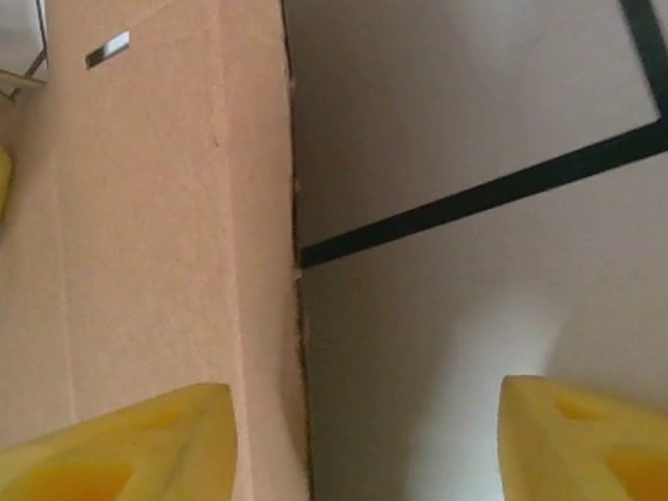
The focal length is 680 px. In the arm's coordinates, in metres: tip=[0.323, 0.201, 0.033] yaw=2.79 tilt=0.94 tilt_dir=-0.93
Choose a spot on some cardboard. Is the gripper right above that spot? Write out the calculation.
Cardboard: at (133, 279)
Where the gripper would land: (469, 380)
Error right in the picture: about -0.118 m
Error up in the picture: about 0.002 m
Picture right, in the arm's axes = (cos(yaw), sin(yaw)) = (cos(2.79), sin(2.79)) = (-0.939, 0.344)
Picture up, in the arm's axes = (-sin(yaw), cos(yaw)) = (-0.344, -0.939)
Move = error right * picture right + error up * picture up = -0.118 * (-0.939, 0.344) + 0.002 * (-0.344, -0.939) = (0.110, -0.042) m
Goal = tip + move = (0.323, 0.201) + (0.110, -0.042) = (0.433, 0.159) m
Length of the move = sqrt(0.110^2 + (-0.042)^2) = 0.118 m
Lined up (within 0.02 m)? 0.118 >= 0.02, so no
